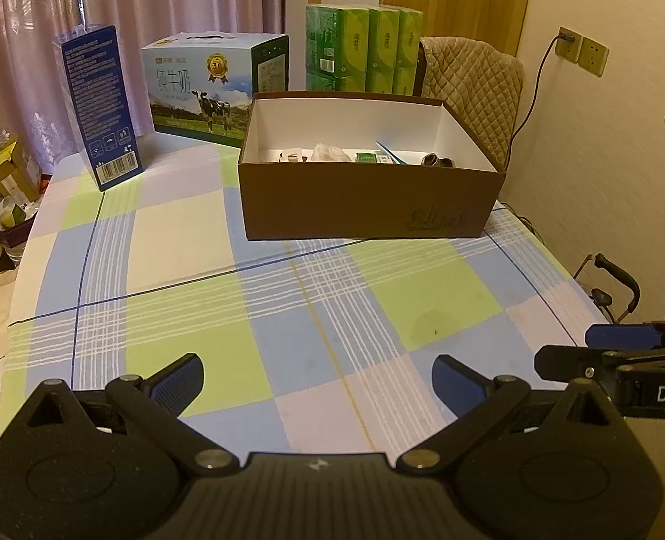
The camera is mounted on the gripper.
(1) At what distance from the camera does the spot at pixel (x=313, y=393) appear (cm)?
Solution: Somewhere near 32.9 centimetres.
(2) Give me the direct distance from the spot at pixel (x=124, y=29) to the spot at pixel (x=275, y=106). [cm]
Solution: It comes to 112.0 centimetres.
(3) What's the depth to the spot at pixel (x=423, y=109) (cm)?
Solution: 58.4 centimetres.
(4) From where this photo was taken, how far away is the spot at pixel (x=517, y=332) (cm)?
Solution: Estimated at 38.8 centimetres.
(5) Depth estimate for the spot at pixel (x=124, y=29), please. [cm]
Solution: I'd say 100.8 centimetres.
